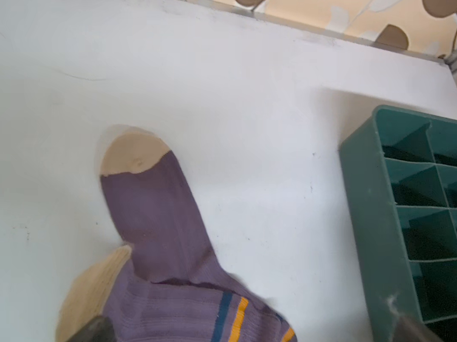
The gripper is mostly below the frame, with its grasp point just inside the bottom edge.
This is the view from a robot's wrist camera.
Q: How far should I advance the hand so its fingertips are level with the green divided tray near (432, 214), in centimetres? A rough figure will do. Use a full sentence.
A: In the gripper's forward direction, the gap from the tips to the green divided tray near (432, 214) measures 26 centimetres.
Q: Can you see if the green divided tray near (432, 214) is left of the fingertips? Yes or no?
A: No.
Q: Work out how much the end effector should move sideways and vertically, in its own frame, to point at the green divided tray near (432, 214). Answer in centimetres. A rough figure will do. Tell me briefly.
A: Move 25 centimetres right and 14 centimetres down.
